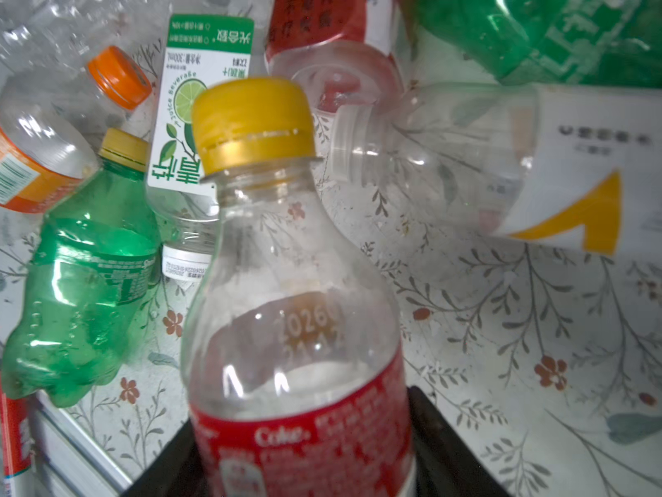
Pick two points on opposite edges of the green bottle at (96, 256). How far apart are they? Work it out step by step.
True span ≈ 15.6 cm
Edges: (52, 402), (134, 136)
Span in the image = √((134 - 52)² + (402 - 136)²) = 278 px
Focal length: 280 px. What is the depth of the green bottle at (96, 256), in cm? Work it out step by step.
Distance = focal length × true span / span in the image = 280 × 15.6 / 278 = 15.7 cm
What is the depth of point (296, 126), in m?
0.07
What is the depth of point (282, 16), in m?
0.12
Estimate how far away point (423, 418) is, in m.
0.06
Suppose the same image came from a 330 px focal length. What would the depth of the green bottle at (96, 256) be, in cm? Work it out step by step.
Distance = focal length × true span / span in the image = 330 × 15.6 / 278 = 18.5 cm
